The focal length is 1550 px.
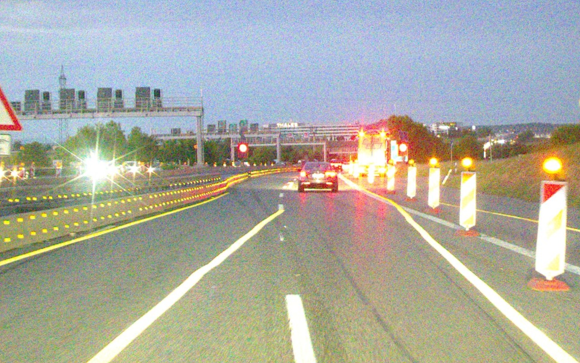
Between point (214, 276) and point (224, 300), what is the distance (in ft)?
9.35

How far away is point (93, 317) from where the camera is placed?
14.5 metres

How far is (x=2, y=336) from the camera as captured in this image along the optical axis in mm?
12932

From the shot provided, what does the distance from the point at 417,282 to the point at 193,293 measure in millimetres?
3076

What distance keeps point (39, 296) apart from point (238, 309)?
101 inches

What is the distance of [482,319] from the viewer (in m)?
14.6

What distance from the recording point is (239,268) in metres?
20.9

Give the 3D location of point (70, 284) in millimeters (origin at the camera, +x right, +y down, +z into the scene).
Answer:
(-2575, 1197, 18301)

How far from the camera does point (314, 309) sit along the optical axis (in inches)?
604

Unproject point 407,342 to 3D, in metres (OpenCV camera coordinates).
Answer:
(0.96, 1.31, 12.64)

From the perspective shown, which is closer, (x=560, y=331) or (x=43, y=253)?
(x=560, y=331)

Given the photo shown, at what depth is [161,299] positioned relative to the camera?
1628 cm

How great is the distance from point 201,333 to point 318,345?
128cm

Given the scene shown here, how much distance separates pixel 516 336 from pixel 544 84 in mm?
5561

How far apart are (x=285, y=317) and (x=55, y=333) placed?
2.45 metres

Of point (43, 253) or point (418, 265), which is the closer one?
point (418, 265)

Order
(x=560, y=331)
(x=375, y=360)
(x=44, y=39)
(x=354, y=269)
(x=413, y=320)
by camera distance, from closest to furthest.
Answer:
1. (x=375, y=360)
2. (x=560, y=331)
3. (x=413, y=320)
4. (x=354, y=269)
5. (x=44, y=39)

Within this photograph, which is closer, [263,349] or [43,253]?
[263,349]

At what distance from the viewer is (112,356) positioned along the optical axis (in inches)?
461

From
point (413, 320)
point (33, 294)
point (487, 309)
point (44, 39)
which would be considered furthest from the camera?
point (44, 39)

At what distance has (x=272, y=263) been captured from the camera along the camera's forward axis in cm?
2187

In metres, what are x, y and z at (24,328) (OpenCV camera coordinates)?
(-2.33, 1.28, 13.69)

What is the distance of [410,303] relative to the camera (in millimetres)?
15937
